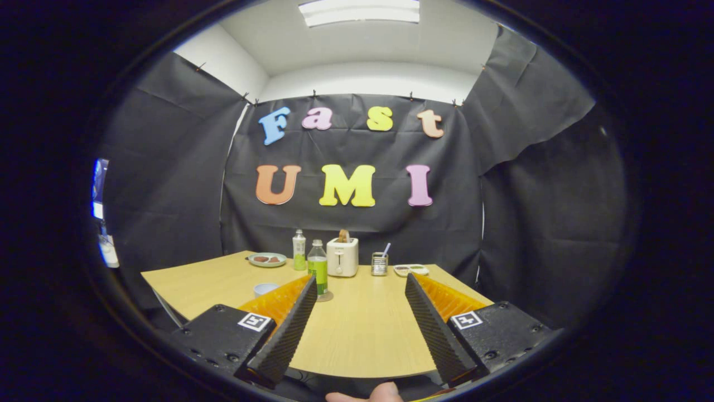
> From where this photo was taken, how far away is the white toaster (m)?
0.729m
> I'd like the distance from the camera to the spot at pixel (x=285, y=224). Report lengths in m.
1.049m
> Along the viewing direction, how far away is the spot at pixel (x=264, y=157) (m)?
1.116m
